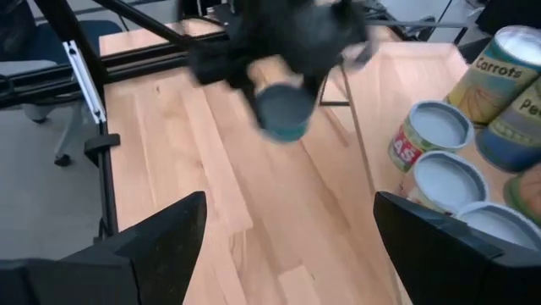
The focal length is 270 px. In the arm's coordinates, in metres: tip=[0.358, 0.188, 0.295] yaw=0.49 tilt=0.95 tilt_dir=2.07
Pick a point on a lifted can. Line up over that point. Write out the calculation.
Lifted can: pixel (284, 112)
Going straight down, the gripper lands at: (280, 297)
Gap right in the image ~ 0.005 m
Gap up in the image ~ 0.164 m
Image right, in the arm's axes = (cos(yaw), sin(yaw)) = (cos(0.49), sin(0.49)) = (0.882, 0.471)
Image up, in the arm's axes = (-sin(yaw), cos(yaw)) = (-0.471, 0.882)
Move = gap right * image right + gap up * image up = 0.005 * (0.882, 0.471) + 0.164 * (-0.471, 0.882) = (-0.073, 0.147) m
Goal = tip + move = (0.358, 0.188) + (-0.073, 0.147) = (0.285, 0.335) m
Length of the move = sqrt((-0.073)**2 + 0.147**2) = 0.164 m
Lined up already (within 0.02 m)? 0.164 >= 0.02, so no
